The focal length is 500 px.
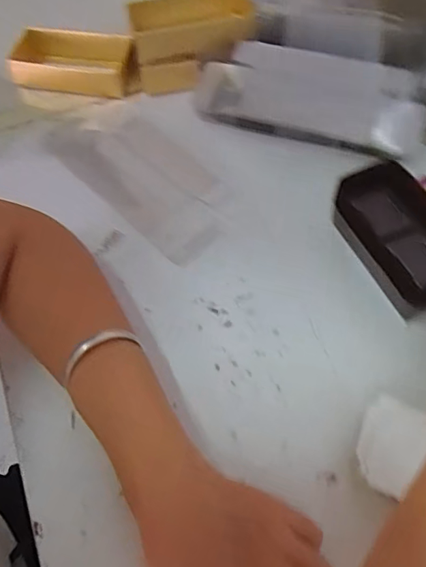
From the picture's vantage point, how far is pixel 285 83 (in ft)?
1.582

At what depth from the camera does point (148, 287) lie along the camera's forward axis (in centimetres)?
40.0

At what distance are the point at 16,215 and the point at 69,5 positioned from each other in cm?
67.3

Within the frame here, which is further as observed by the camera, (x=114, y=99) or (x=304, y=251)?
(x=114, y=99)

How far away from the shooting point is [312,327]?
1.231 feet

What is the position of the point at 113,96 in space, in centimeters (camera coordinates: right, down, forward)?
(-10.1, -19.0, 51.6)

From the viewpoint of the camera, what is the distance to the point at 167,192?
0.448 meters

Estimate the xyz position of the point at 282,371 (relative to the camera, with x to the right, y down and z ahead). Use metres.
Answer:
(0.050, 0.064, 0.359)

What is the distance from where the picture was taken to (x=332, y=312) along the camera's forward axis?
38.1 centimetres

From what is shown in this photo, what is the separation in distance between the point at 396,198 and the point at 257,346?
156mm

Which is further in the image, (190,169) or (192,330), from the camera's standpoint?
(190,169)

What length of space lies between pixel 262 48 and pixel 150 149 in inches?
5.69

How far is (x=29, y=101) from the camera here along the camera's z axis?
20.68 inches

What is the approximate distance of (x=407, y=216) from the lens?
0.381 metres

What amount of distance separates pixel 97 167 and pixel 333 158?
21.7 centimetres

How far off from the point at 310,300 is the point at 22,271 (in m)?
0.210

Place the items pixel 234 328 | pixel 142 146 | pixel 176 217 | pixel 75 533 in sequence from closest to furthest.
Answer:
1. pixel 75 533
2. pixel 234 328
3. pixel 176 217
4. pixel 142 146

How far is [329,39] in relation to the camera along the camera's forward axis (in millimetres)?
489

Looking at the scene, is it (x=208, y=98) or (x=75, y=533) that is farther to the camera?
(x=208, y=98)

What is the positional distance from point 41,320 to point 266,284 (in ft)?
0.556

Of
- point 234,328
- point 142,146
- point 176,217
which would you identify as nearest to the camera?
point 234,328

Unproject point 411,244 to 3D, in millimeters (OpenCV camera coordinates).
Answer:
(150, -29, 380)

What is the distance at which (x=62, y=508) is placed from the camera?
32.0 cm
